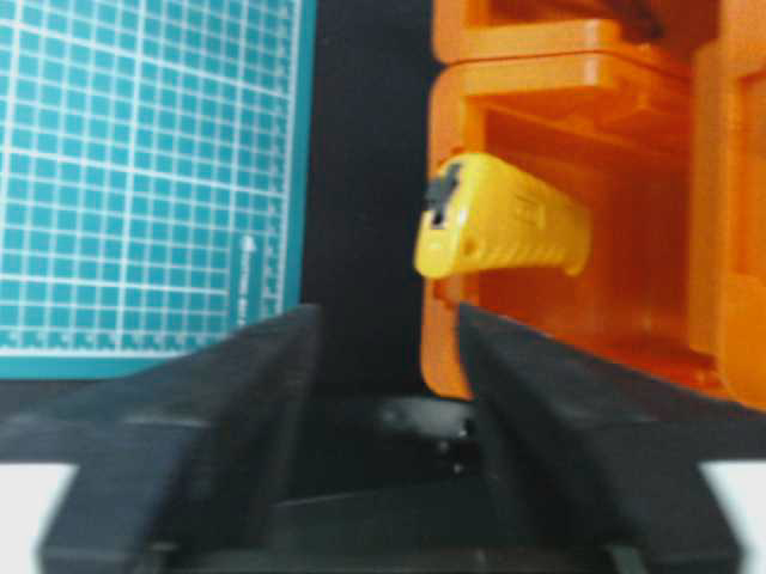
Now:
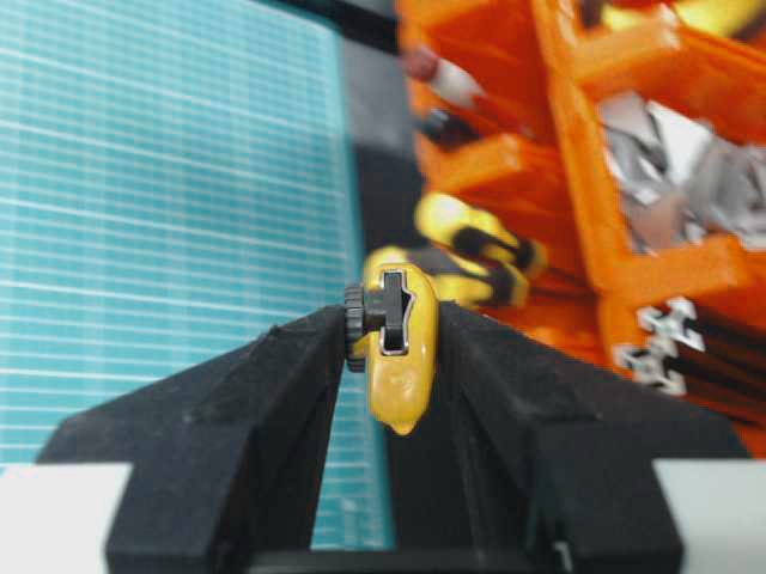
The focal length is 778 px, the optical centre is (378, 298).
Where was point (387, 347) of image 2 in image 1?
moved
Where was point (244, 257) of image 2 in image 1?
out of view
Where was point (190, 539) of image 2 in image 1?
on the gripper
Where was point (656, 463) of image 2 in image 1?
on the gripper
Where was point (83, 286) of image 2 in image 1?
out of view
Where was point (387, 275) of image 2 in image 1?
moved
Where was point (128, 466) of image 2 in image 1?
on the gripper
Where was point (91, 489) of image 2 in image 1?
on the gripper
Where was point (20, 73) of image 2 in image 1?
out of view
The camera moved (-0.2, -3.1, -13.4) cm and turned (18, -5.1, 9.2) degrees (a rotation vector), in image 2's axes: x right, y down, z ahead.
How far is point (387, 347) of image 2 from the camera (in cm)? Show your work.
In image 1: it moved, so can't triangulate
Estimated depth ≈ 14.9 cm
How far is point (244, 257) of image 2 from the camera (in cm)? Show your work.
In image 1: out of view, so can't triangulate
Estimated depth ≈ 50.5 cm
